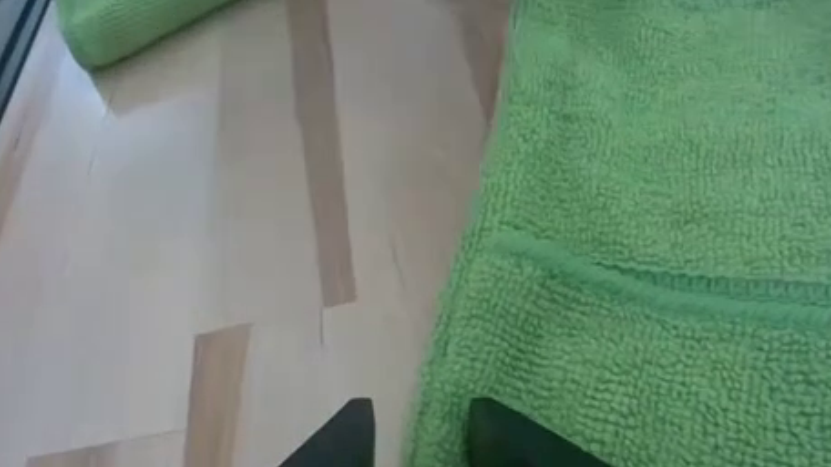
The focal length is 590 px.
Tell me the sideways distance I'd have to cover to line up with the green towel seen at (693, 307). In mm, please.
right 54 millimeters
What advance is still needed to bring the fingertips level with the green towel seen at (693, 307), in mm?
13 millimeters
